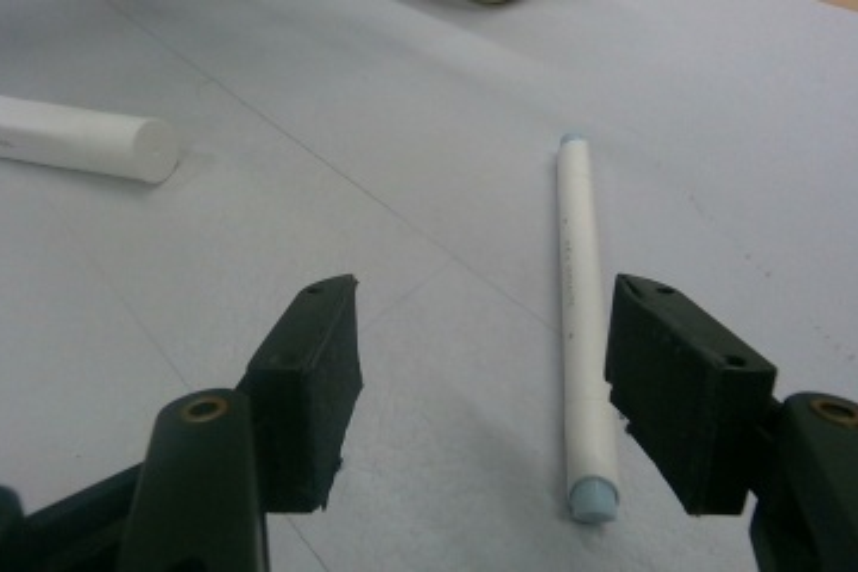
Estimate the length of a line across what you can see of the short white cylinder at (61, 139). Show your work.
Actual size ≈ 2.3 cm
Edges: (57, 165), (67, 106)
Apparent size = √((67 − 57)² + (165 − 106)²) = 60 px
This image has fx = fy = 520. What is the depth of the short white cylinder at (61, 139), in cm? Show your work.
Distance from the camera = focal length × actual size ÷ apparent size = 520 × 2.3 ÷ 60 = 19.9 cm
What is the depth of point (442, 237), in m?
0.189
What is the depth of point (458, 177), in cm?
20.9
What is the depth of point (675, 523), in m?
0.129
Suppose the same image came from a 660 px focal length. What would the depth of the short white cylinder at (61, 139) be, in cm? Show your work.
Distance from the camera = focal length × actual size ÷ apparent size = 660 × 2.3 ÷ 60 = 25.3 cm
